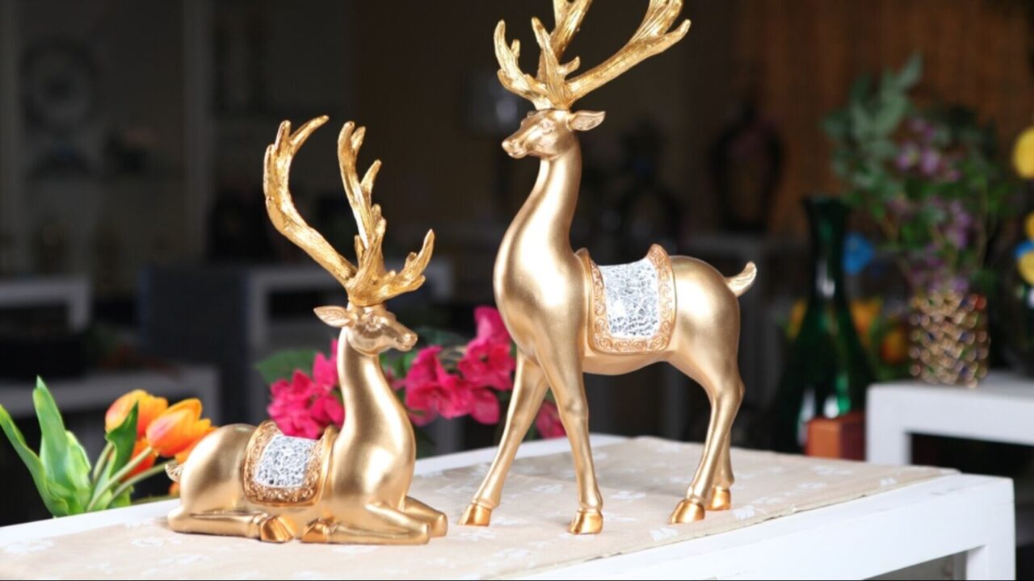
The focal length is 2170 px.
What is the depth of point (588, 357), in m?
1.618
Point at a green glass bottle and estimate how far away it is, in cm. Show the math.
Pixel: (822, 338)
Endpoints: (800, 449), (837, 199)
Apparent size = √((837 - 800)² + (449 - 199)²) = 253 px
Physical size ≈ 26.6 cm
Distance from the camera = focal length × physical size / apparent size = 2170 × 26.6 / 253 = 228.2 cm
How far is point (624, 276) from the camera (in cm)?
163.3
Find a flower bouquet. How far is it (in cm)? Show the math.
Pixel: (929, 211)
Endpoints: (888, 72), (975, 382)
Apparent size = √((975 - 888)² + (382 - 72)²) = 322 px
Physical size ≈ 34.7 cm
Distance from the camera = focal length × physical size / apparent size = 2170 × 34.7 / 322 = 233.8 cm
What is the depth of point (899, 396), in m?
2.161
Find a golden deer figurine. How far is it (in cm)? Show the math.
Pixel: (373, 424)
Endpoints: (305, 541), (361, 129)
Apparent size = √((361 - 305)² + (541 - 129)²) = 416 px
Physical size ≈ 30.1 cm
Distance from the camera = focal length × physical size / apparent size = 2170 × 30.1 / 416 = 157.0 cm
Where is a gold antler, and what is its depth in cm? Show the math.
Pixel: (362, 209)
Endpoints: (277, 132), (397, 294)
Apparent size = √((397 - 277)² + (294 - 132)²) = 202 px
Physical size ≈ 14.6 cm
Distance from the camera = focal length × physical size / apparent size = 2170 × 14.6 / 202 = 156.8 cm
